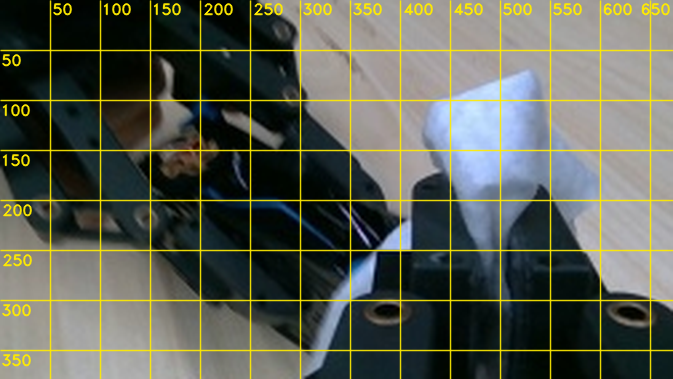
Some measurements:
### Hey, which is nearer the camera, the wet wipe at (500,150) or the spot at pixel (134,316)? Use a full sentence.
The nearer to the camera, of the wet wipe at (500,150) and the spot at pixel (134,316), is the wet wipe at (500,150).

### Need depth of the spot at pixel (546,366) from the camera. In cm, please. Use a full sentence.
The spot at pixel (546,366) sits 7.3 centimetres from the camera.

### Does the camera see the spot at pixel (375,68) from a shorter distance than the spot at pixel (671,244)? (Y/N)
N

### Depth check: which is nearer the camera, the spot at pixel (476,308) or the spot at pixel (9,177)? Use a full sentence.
Checking the spot at pixel (476,308) against the spot at pixel (9,177), the one with less depth is the spot at pixel (476,308).

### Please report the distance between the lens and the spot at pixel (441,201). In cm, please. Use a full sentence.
Seen from the camera, the spot at pixel (441,201) lies at a depth of 9.3 centimetres.

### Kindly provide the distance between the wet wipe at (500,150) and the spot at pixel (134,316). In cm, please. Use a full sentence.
The distance separating the wet wipe at (500,150) and the spot at pixel (134,316) is roughly 16.7 centimetres.

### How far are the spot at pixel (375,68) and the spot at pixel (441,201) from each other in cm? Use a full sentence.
Going straight from the spot at pixel (375,68) to the spot at pixel (441,201) covers 22.2 centimetres.

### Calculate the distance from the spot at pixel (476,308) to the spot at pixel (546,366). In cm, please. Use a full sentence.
A string stretched from the spot at pixel (476,308) to the spot at pixel (546,366) would measure 1.2 centimetres.

